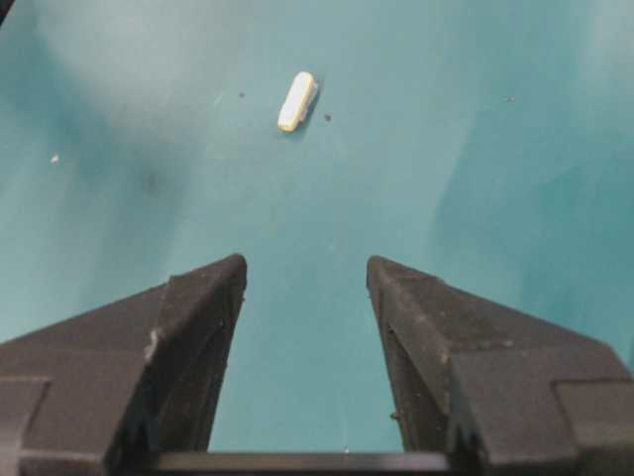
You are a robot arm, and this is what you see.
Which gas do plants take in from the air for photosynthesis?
Carbon dioxide

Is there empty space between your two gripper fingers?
Yes, there's nothing held between them.

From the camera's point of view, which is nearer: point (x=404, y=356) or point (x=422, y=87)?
point (x=404, y=356)

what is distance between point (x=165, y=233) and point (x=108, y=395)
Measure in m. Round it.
around 0.18 m

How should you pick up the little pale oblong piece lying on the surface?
Pinch it gently across its narrow sides.

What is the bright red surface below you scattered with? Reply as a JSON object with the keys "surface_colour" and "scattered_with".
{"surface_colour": "teal, not bright red", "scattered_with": "a few tiny specks"}

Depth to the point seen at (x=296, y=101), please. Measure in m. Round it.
around 0.26 m

